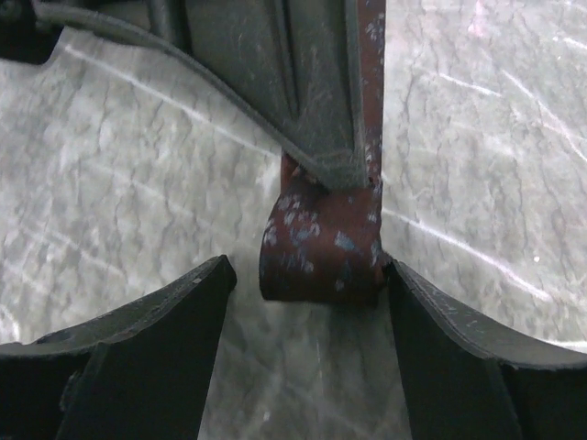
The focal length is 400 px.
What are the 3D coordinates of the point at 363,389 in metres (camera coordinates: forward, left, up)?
(0.139, -0.025, -0.060)

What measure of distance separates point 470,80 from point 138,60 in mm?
159

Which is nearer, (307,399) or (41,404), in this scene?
(41,404)

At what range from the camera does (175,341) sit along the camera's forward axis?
9.9 centimetres

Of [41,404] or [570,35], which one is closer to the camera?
[41,404]

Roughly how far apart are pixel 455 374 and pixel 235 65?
10.0 centimetres

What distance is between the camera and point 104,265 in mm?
161

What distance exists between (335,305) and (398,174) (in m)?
0.062

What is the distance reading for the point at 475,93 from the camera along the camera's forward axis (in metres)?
0.178

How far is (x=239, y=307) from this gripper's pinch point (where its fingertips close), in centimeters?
3.0

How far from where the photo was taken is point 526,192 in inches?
6.30

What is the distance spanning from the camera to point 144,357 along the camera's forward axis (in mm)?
83

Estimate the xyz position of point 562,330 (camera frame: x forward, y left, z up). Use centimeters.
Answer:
(14.0, -10.1, -4.2)

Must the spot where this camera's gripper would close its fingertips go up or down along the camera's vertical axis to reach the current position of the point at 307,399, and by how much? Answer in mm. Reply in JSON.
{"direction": "down", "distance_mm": 45}

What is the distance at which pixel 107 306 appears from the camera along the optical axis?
0.509 feet

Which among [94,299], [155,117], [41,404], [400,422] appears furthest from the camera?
[155,117]

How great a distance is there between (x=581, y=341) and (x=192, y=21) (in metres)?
0.172

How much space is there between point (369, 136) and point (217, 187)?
0.067 meters

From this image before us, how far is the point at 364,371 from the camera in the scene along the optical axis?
14.0 centimetres

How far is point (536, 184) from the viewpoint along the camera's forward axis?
161 mm

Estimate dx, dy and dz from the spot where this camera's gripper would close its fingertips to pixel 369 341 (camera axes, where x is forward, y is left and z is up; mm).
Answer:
(-5, -22, -26)

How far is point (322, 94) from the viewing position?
116 millimetres

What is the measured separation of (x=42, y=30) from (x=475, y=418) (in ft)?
0.705

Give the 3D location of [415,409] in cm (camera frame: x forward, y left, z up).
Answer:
(10.5, -3.4, -5.2)

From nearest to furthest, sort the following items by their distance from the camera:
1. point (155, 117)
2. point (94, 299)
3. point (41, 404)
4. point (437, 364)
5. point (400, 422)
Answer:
point (41, 404), point (437, 364), point (400, 422), point (94, 299), point (155, 117)

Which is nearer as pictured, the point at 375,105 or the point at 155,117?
the point at 375,105

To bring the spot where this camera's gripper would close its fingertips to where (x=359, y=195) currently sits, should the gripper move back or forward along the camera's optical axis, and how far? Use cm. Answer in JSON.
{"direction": "back", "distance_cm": 2.2}
